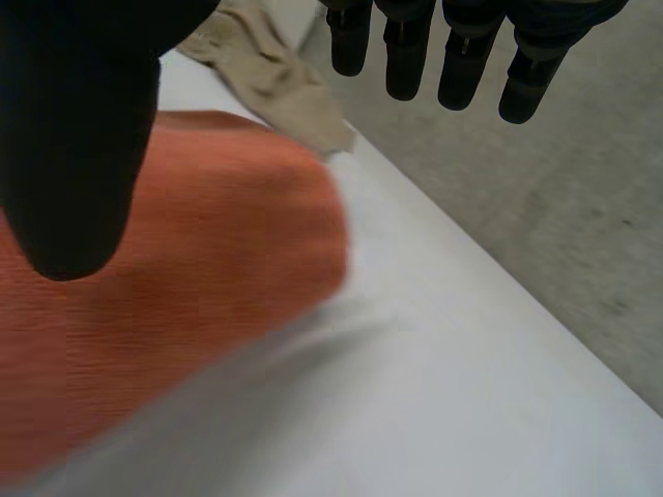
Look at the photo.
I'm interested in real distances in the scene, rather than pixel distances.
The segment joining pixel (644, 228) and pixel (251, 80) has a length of 57.7 cm.
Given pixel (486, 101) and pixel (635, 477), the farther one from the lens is pixel (486, 101).
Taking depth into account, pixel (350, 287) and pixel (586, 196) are 46.4 cm apart.
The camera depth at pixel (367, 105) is 81.2 cm.
